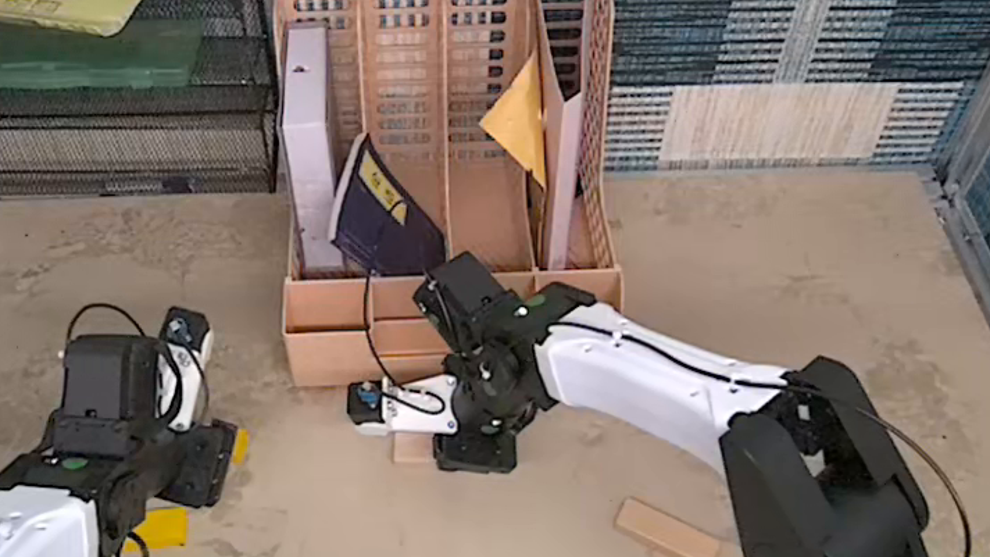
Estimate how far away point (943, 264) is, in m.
1.153
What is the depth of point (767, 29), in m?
1.127
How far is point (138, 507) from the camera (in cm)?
69.2
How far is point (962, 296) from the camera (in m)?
1.134
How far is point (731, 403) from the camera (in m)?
0.610
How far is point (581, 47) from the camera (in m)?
0.912
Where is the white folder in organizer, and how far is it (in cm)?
(308, 106), 100.2 cm
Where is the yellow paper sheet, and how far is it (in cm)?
(518, 117), 92.3 cm
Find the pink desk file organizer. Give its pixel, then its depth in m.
(424, 106), 1.190 m
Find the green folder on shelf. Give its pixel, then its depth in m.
(158, 53), 1.060 m
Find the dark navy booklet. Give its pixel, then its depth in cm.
(376, 220), 107.1 cm
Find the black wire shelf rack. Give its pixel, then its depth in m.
(156, 95), 1.181 m
